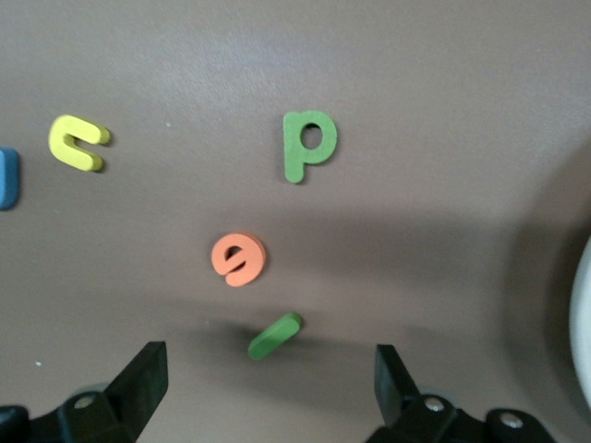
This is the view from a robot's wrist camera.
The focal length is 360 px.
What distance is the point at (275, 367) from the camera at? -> 0.193m
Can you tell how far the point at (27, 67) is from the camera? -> 0.175m
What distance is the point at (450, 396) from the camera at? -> 0.188m
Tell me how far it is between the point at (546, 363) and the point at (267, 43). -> 0.209m
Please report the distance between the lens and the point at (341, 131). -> 0.169m
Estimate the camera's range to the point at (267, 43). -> 0.165m
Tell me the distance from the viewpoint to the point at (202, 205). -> 0.181m
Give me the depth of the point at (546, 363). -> 0.179m
